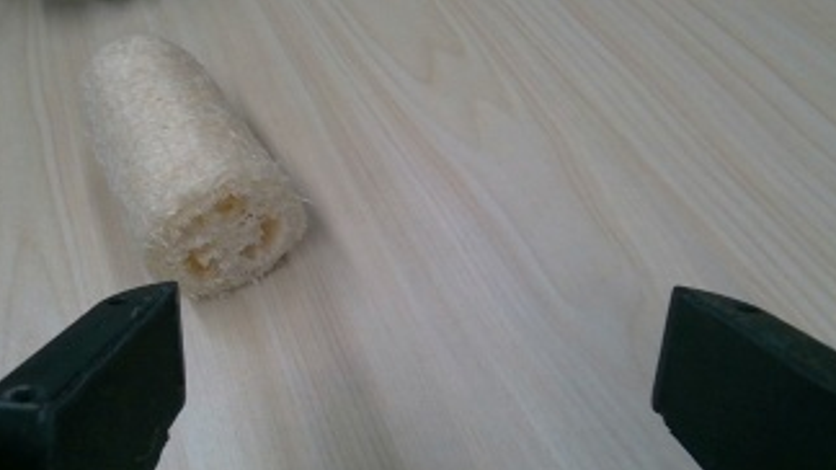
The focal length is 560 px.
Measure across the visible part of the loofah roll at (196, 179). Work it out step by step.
Real span: about 8.7 cm
Opposite edges: (126, 39), (246, 279)
Apparent span = sqrt((246 - 126)^2 + (279 - 39)^2) = 268 px
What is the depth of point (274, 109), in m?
0.231
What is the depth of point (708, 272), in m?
0.182
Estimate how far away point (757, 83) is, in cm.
22.8
